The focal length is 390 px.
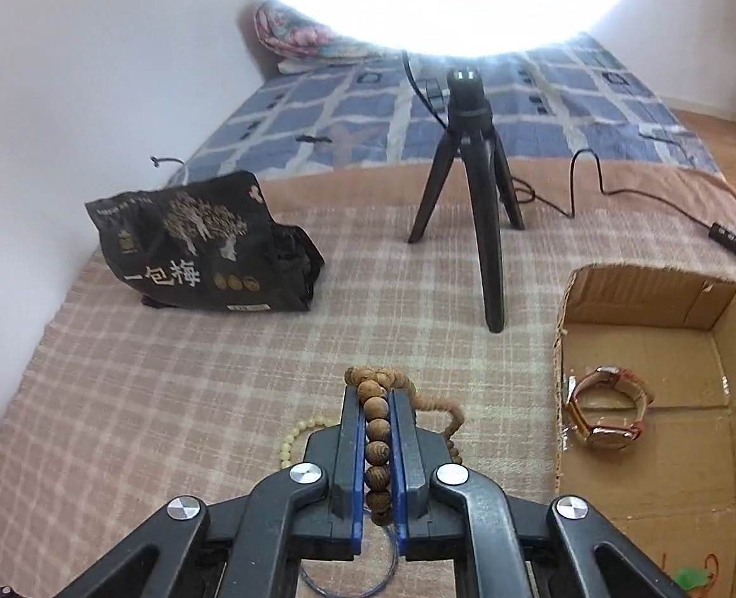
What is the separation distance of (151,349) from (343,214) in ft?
0.874

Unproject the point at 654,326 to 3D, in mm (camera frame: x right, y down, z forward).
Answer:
(243, 24, 267)

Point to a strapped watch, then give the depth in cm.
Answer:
[608,416], 23.7 cm

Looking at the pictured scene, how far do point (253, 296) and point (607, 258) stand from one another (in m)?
0.345

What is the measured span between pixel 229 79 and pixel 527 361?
0.960m

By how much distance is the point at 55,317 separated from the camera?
453 mm

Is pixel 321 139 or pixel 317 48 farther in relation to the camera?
pixel 317 48

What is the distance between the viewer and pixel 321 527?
0.065 m

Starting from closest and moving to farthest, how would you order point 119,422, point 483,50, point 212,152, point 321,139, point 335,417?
point 483,50 → point 335,417 → point 119,422 → point 321,139 → point 212,152

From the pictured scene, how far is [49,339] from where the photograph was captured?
423mm

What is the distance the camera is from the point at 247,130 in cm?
76.6

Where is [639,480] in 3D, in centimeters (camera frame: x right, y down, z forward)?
(18.7, 12.6, 20.0)

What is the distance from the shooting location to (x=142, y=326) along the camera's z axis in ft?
1.318

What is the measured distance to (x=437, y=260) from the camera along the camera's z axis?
37.7 cm

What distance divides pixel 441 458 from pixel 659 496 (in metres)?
0.234

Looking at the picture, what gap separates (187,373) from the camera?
0.346 metres

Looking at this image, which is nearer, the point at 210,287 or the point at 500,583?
the point at 500,583

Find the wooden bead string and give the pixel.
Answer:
[376,435]

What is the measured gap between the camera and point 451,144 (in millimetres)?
278
